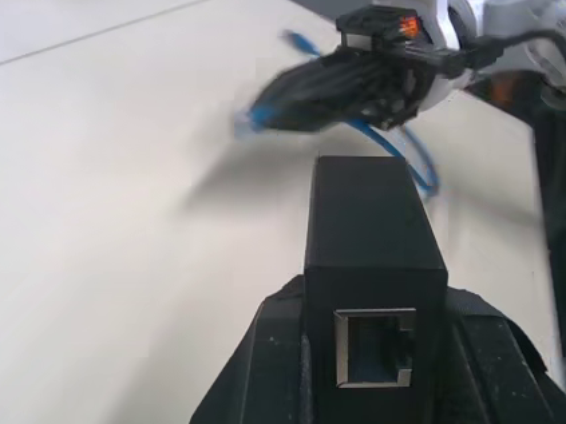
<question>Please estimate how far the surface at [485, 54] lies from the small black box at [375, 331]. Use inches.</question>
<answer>10.8</answer>
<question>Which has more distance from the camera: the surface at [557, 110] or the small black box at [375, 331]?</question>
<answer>surface at [557, 110]</answer>
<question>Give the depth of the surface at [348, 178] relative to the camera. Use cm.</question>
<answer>10.7</answer>
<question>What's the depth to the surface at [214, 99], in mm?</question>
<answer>372</answer>
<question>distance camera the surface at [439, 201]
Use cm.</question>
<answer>37.5</answer>
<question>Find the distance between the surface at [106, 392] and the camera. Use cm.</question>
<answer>18.7</answer>
